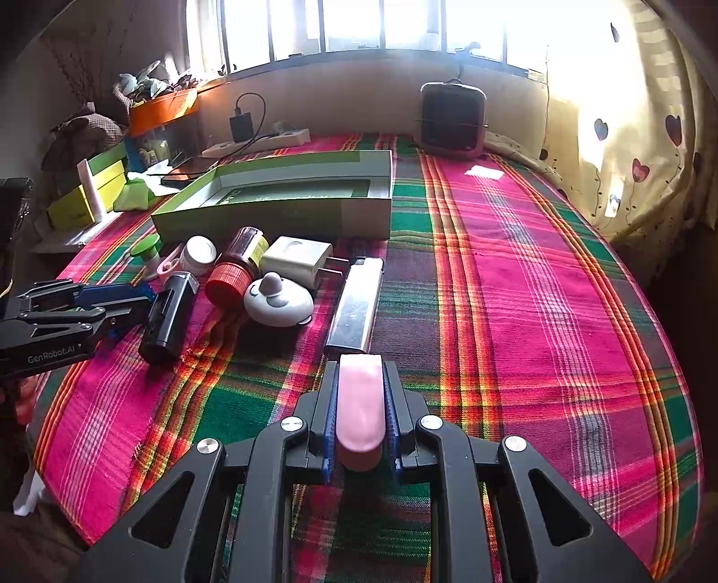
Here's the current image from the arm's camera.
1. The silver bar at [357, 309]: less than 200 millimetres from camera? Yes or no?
yes
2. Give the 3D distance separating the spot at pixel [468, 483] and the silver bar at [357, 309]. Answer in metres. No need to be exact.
0.11
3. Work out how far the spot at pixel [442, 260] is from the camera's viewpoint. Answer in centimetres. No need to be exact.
20
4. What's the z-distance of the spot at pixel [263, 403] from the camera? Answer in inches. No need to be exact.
5
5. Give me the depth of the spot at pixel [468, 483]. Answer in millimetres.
50
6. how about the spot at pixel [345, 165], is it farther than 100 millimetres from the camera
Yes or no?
yes
